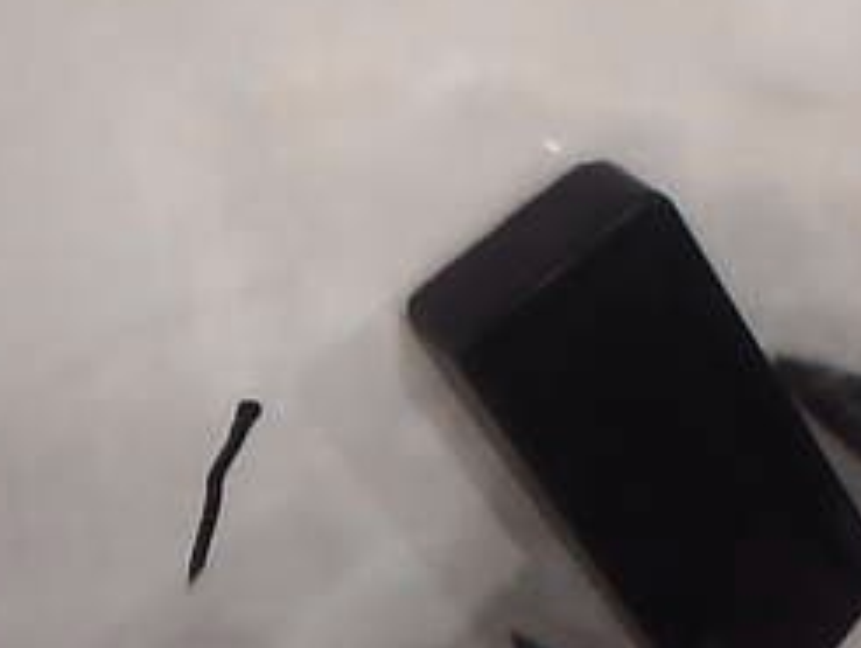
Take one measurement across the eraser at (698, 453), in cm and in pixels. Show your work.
Actual size ≈ 5.0 cm
Edge pixels: (568, 546), (785, 393)
Apparent size = √((785 - 568)² + (546 - 393)²) = 266 px
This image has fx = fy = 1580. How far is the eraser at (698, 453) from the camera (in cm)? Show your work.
Distance = focal length × actual size / apparent size = 1580 × 5.0 / 266 = 29.7 cm
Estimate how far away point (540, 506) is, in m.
0.310
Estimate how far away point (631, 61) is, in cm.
30.6
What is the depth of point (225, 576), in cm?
29.9
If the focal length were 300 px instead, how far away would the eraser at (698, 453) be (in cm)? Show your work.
Distance = focal length × actual size / apparent size = 300 × 5.0 / 266 = 5.6 cm
